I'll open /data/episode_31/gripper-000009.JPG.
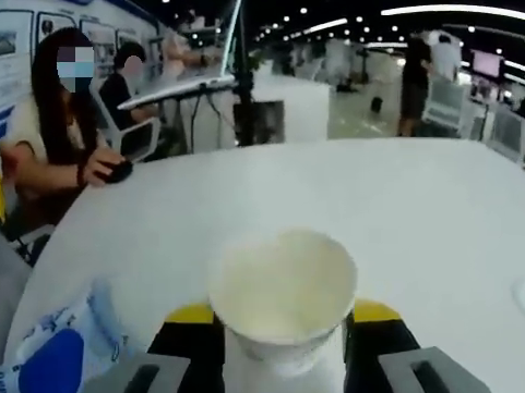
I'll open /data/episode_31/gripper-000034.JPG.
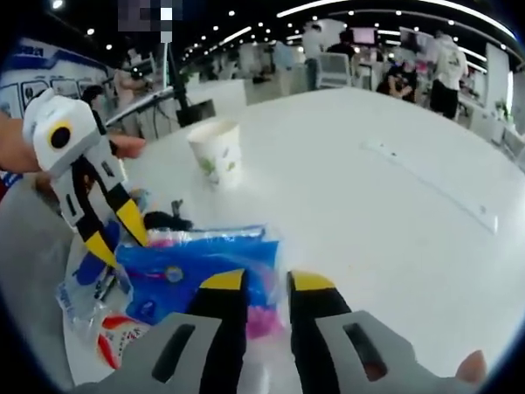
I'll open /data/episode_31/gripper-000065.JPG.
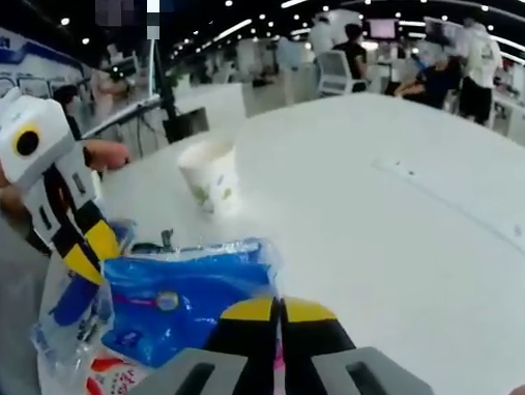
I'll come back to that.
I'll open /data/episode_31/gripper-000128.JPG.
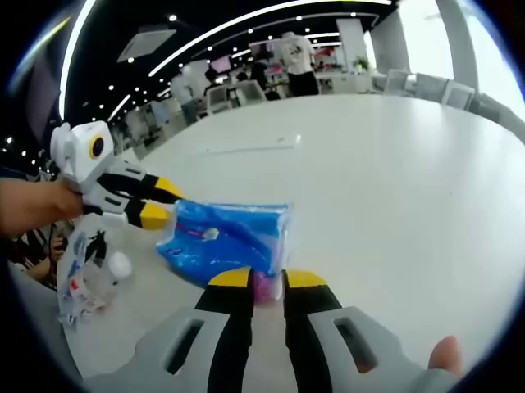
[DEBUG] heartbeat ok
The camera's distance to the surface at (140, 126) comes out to 3.747 m.
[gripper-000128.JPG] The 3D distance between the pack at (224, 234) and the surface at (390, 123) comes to 0.420 m.
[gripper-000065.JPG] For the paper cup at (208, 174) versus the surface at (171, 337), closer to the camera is the surface at (171, 337).
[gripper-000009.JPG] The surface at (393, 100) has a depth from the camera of 3.393 m.
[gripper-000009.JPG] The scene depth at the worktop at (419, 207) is 0.263 m.
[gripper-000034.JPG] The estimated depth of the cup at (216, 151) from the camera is 0.206 m.
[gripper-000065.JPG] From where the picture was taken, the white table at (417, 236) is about 0.185 m away.
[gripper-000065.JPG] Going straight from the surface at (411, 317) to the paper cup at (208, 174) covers 0.231 m.
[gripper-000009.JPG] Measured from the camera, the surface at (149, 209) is 0.292 m away.
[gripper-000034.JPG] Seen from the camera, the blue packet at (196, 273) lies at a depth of 0.127 m.
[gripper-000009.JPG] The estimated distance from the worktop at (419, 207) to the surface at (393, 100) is 4.148 m.
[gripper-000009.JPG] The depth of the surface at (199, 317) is 0.085 m.
